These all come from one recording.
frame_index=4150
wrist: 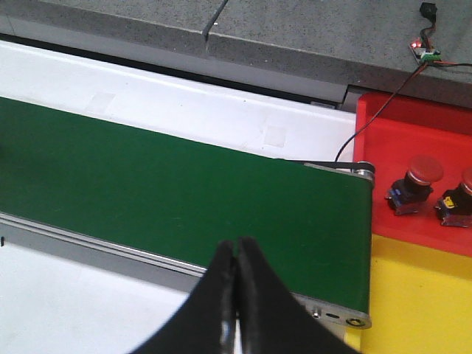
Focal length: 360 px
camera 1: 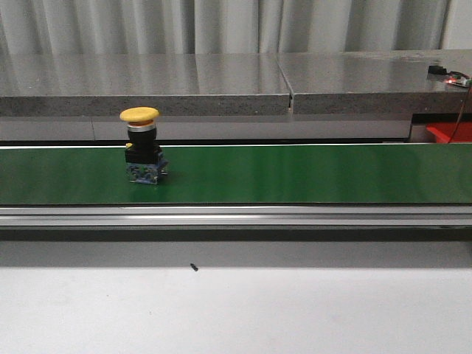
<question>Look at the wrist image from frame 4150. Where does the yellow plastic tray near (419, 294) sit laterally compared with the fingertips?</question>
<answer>7.7in right</answer>
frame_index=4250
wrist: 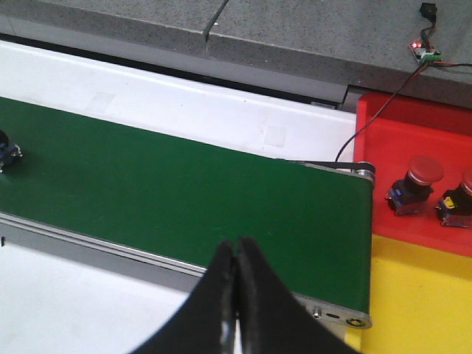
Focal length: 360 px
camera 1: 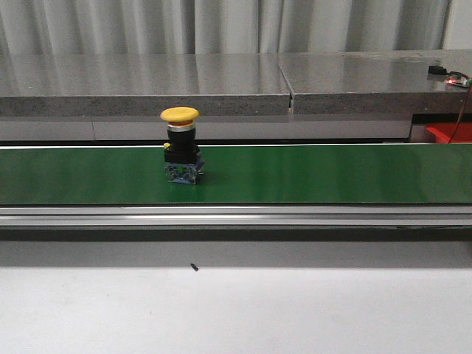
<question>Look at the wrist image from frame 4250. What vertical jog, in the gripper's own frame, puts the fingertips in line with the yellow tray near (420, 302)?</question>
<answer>7.7in down</answer>
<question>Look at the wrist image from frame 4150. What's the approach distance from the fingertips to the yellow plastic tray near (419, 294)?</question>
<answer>8.5in</answer>
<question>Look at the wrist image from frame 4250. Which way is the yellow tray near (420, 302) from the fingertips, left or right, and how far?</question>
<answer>7.6in right</answer>
